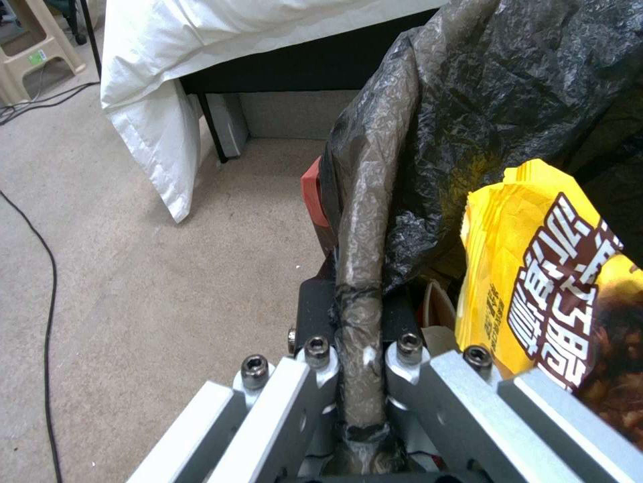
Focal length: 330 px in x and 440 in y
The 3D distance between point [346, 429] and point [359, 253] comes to 41 mm.
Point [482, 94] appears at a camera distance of 131 mm.
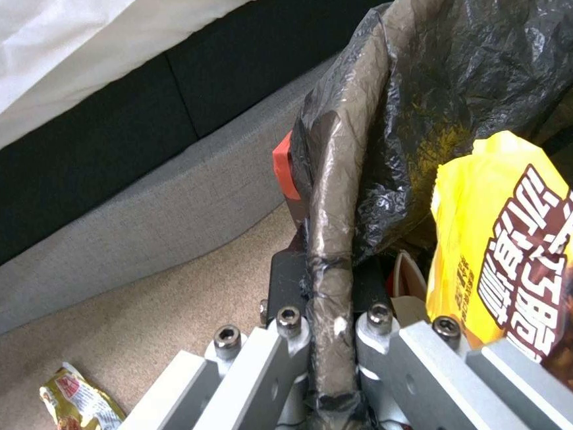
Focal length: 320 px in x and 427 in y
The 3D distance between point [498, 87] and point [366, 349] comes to 98 mm.
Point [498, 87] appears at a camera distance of 126 mm.
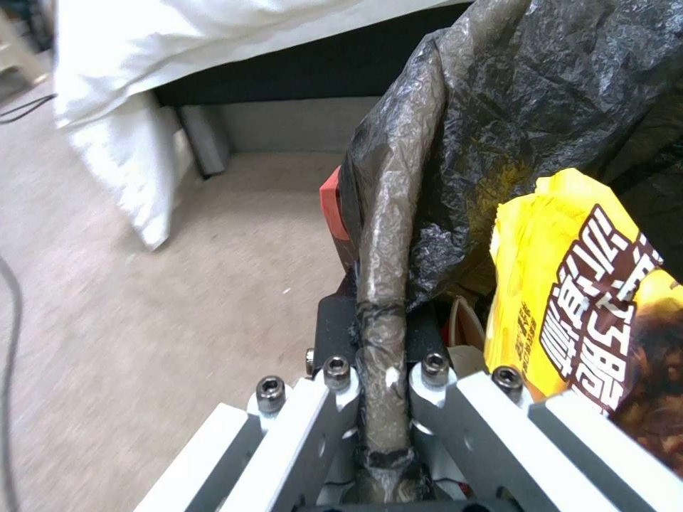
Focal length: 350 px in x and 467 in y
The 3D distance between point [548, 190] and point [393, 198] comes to 52 mm.
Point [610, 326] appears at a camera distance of 102 mm.
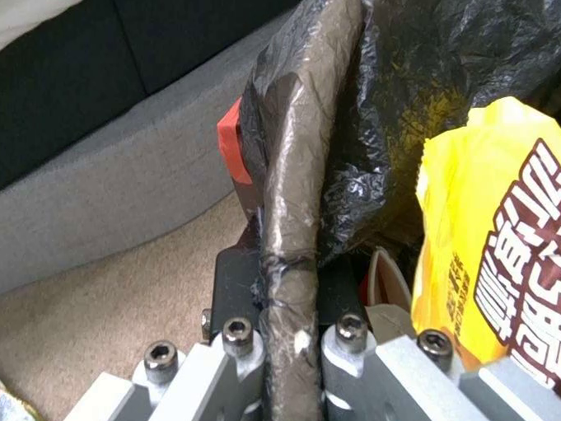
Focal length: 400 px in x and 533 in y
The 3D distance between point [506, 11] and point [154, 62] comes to 392 mm.
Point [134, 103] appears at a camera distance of 462 mm.
